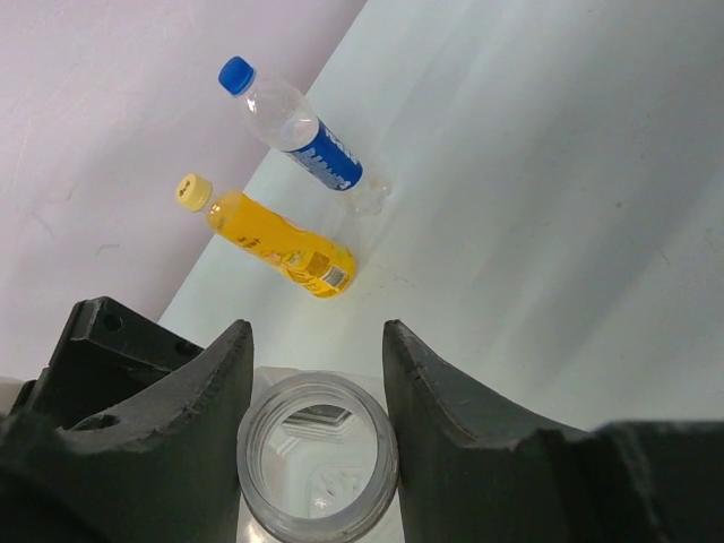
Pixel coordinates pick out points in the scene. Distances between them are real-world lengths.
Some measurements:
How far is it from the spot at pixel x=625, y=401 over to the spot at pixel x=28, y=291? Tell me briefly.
Around 74.3 centimetres.
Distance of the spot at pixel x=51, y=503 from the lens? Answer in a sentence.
The spot at pixel x=51, y=503 sits about 4.4 centimetres away.
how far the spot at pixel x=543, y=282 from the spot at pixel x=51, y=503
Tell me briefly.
Estimated: 42.6 centimetres.
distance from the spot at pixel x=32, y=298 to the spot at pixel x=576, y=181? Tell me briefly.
Approximately 72.2 centimetres.
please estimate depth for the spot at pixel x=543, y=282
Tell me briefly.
42.8 centimetres from the camera.
